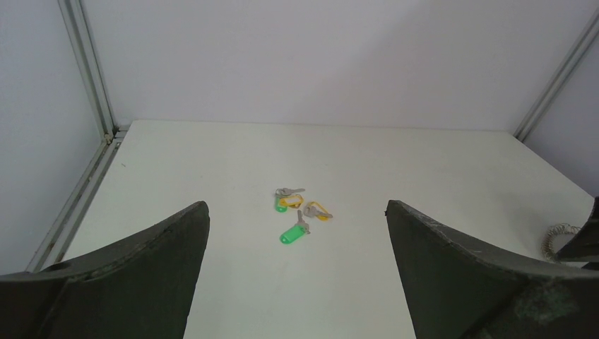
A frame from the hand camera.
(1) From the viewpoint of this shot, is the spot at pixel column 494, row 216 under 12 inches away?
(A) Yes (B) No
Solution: B
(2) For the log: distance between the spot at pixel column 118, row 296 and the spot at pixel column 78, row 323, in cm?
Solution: 1.3 centimetres
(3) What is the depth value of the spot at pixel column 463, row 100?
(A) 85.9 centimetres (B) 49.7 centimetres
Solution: A
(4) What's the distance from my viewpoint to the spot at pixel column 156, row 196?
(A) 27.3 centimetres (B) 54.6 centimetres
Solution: B
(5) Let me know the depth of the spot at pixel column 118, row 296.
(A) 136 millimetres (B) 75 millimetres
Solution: B
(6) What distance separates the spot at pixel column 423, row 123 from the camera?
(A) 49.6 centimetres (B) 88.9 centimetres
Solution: B
